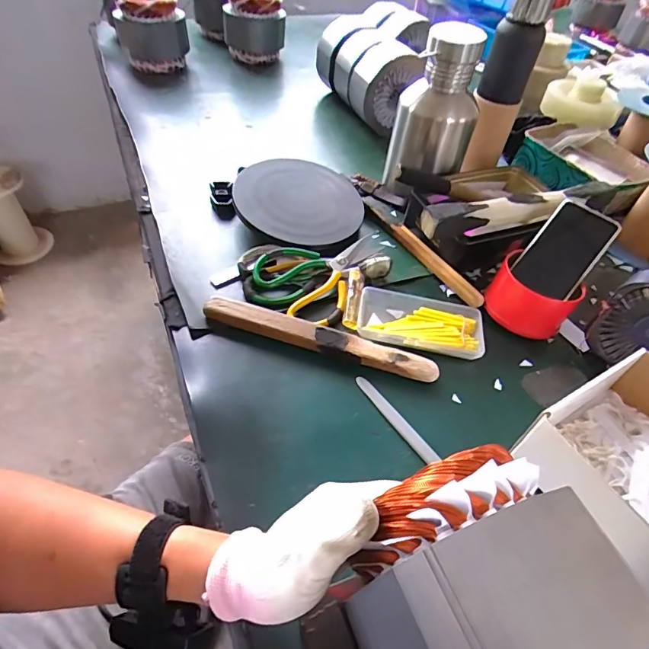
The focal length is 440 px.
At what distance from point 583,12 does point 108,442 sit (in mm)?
2165

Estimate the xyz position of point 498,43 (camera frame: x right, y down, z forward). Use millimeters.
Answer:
(281, -453, 718)

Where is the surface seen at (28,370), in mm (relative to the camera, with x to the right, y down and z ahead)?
(-904, 141, 1358)

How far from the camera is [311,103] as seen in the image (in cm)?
107.4

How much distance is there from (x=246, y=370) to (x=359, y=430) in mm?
142

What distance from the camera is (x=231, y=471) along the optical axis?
0.43 metres

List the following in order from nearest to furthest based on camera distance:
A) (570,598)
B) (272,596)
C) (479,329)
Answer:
(570,598), (272,596), (479,329)

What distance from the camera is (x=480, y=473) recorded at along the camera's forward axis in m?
0.24

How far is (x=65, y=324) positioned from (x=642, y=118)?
168.6 centimetres

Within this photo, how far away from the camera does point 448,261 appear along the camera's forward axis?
0.65 meters

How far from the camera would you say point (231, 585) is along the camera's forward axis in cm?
27.9

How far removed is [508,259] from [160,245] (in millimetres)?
480

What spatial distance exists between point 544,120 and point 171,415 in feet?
3.88

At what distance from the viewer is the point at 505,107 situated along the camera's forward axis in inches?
30.16

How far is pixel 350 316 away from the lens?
0.56 m

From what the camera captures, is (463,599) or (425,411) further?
(425,411)

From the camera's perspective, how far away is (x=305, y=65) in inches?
44.09

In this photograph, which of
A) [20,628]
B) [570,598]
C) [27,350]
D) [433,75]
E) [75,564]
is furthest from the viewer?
[27,350]

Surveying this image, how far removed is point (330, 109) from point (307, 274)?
606 millimetres

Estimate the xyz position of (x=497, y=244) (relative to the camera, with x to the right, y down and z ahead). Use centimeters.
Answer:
(24.8, -11.6, 63.9)

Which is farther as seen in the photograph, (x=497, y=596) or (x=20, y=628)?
(x=20, y=628)

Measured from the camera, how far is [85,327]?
1519mm

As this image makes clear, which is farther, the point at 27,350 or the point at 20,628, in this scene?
the point at 27,350
